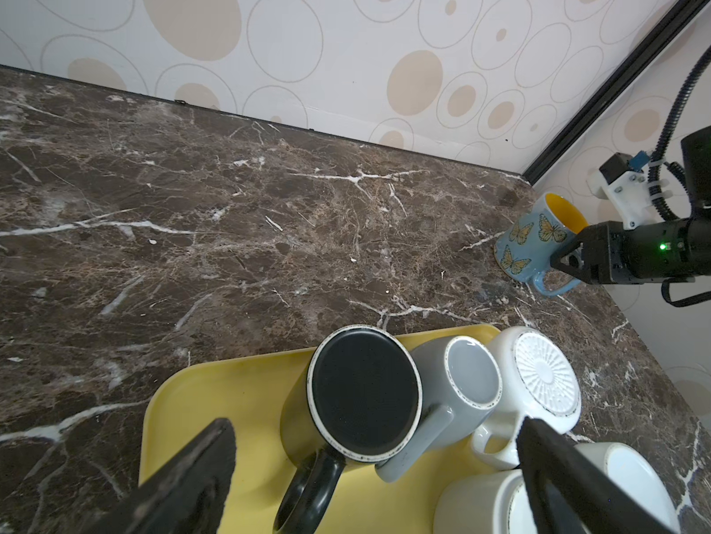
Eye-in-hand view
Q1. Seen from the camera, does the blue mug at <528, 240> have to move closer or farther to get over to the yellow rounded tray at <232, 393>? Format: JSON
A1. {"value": "closer"}

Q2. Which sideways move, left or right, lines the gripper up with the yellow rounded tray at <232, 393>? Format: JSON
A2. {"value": "left"}

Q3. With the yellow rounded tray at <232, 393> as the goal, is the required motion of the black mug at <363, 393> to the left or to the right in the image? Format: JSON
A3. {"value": "left"}

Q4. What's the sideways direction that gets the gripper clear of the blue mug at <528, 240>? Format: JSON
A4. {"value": "left"}

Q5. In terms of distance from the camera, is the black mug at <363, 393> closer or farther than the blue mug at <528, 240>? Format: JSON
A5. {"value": "closer"}

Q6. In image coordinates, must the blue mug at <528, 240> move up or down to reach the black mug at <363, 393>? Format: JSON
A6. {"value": "down"}

